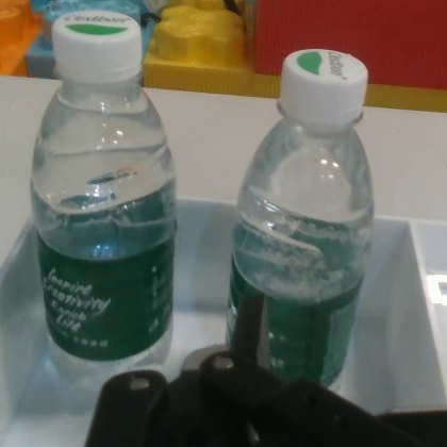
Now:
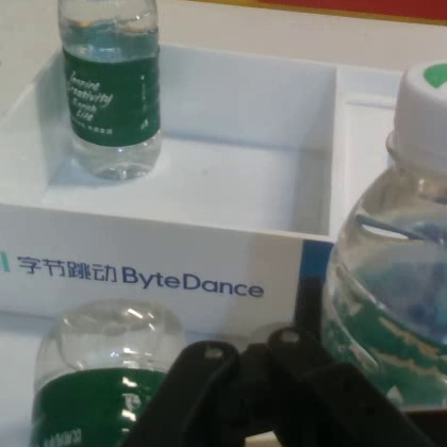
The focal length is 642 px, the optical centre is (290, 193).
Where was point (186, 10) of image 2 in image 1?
[183, 104]
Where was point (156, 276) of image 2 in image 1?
out of view
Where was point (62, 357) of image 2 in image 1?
out of view
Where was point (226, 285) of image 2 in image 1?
out of view
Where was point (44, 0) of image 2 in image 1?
[6, 94]
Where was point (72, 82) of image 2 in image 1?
[51, 281]
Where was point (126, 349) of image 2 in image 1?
out of view
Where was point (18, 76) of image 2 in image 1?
out of view
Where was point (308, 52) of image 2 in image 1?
hidden
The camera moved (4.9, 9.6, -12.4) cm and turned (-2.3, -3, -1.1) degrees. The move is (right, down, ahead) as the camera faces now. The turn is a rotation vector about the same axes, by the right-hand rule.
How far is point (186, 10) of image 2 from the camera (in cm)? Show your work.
In image 1: (183, 104)
Lens distortion: small
With the camera's turn undone = (183, 104) rotated by (2.3, 3, 1.1) degrees = (219, 77)
Disparity in y = 77 - 10 = 67 px
Pixels from centre = 77 - 193 = -116 px
Depth = (focal length × move down - pixels from centre × move ahead) / disparity = (642 × 9.6 - (-116) × (-12.4)) / 67 = (6163.2 - 1438.4) / 67 = 4724.8 / 67 = 70.5 cm
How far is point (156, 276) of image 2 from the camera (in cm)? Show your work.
In image 1: out of view, so can't triangulate
Estimated depth ≈ 33.4 cm
